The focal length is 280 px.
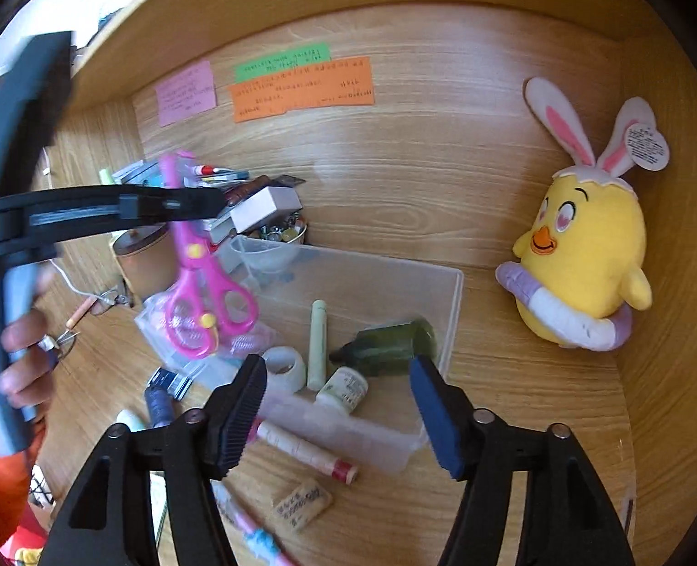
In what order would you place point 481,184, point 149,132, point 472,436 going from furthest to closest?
point 149,132, point 481,184, point 472,436

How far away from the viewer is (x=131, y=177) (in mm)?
354

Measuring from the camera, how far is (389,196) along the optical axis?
1.154 feet

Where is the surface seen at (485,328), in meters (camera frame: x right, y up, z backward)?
(0.145, -0.047, -0.272)

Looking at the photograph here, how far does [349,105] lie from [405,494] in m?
0.392

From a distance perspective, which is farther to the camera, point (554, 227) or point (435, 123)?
point (435, 123)

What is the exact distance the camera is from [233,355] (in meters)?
0.206

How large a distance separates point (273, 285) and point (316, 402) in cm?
19.1

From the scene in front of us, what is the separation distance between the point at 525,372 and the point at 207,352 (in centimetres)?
27.1

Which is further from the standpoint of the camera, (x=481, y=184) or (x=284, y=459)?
(x=481, y=184)

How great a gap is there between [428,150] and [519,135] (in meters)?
0.115

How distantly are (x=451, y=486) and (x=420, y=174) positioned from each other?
12.78 inches

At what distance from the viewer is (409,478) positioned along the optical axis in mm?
161

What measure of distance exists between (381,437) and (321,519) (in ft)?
0.286

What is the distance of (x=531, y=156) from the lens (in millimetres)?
257

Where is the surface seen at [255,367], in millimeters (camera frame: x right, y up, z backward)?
(-35, -31, -98)

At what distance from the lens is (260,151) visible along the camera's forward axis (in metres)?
0.368

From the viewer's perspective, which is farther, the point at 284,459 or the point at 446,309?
the point at 446,309

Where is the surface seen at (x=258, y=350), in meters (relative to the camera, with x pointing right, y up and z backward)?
(-0.077, -0.057, -0.227)

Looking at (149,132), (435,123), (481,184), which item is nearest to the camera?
(435,123)

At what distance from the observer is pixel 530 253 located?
23.2 centimetres

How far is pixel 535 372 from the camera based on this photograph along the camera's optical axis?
0.712 feet

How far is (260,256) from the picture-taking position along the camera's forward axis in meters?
0.332
